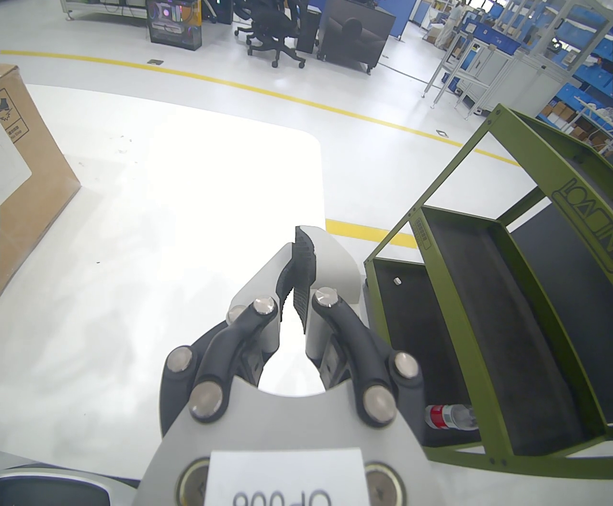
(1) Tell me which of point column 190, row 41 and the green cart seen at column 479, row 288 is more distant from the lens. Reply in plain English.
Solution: Point column 190, row 41.
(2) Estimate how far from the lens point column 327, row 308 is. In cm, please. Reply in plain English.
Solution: Its depth is about 8.8 centimetres.
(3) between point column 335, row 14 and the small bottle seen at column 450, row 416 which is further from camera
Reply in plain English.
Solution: Probably point column 335, row 14.
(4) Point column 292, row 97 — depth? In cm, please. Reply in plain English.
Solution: 206.6 centimetres from the camera.
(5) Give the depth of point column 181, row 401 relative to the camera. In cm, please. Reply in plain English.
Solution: It's 6.3 centimetres away.
